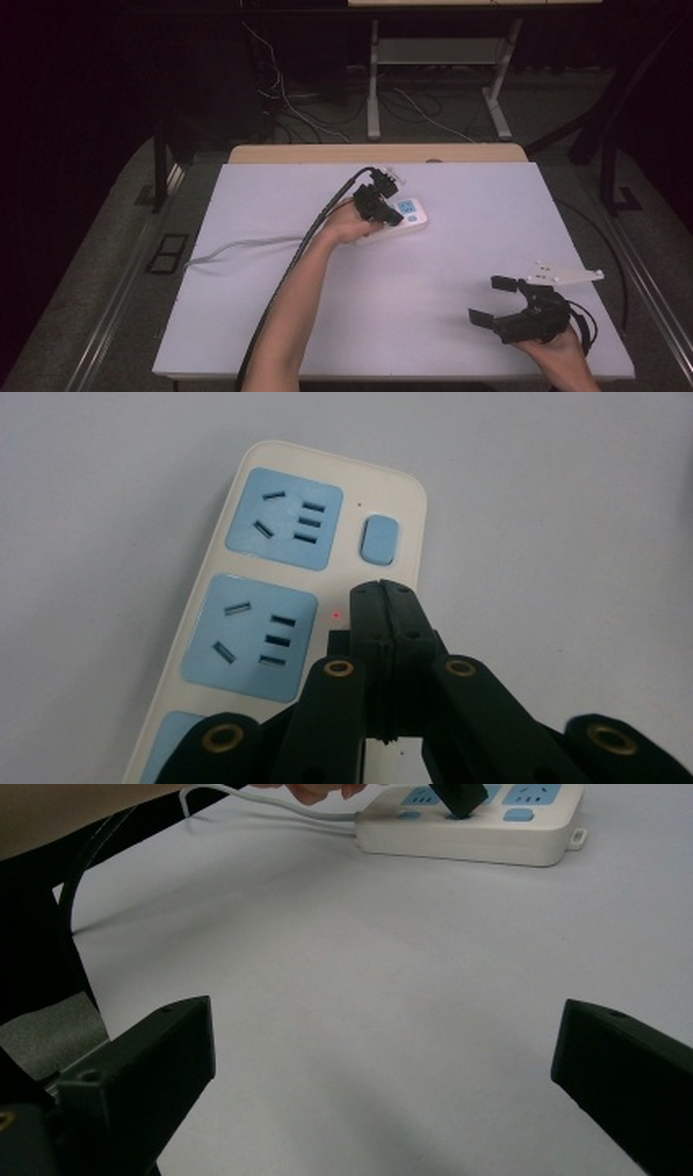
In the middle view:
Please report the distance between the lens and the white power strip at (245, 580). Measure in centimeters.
11.5 cm.
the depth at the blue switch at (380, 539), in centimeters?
12.6 cm.
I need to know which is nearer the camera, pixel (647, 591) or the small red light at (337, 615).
The small red light at (337, 615).
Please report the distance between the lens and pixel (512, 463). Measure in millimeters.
184 mm.
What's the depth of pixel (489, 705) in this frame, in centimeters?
6.1 cm.
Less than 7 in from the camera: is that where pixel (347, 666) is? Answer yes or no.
Yes.
